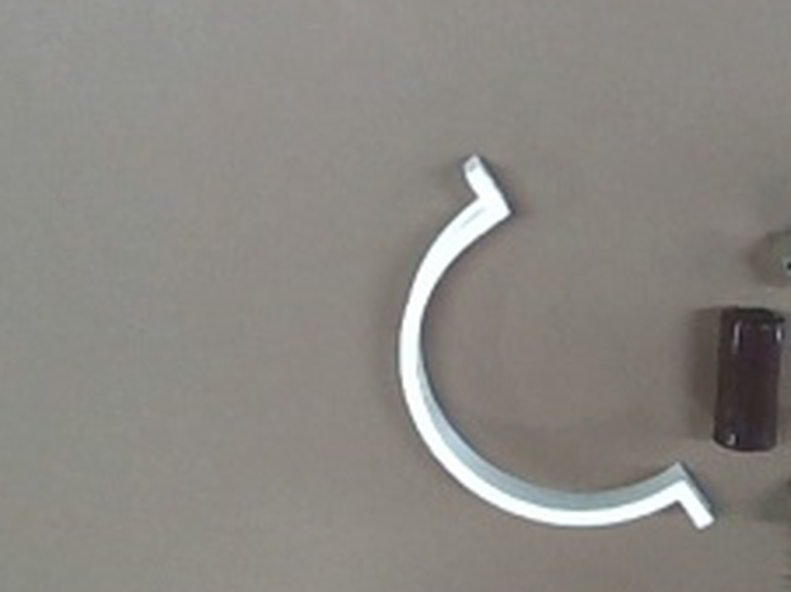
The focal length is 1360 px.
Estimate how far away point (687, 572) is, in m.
0.656
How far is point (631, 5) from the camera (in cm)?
60.4
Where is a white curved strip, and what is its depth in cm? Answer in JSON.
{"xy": [498, 488], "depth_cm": 63.1}
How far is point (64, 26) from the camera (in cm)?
61.2
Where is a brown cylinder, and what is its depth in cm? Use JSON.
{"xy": [747, 411], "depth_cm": 61.4}
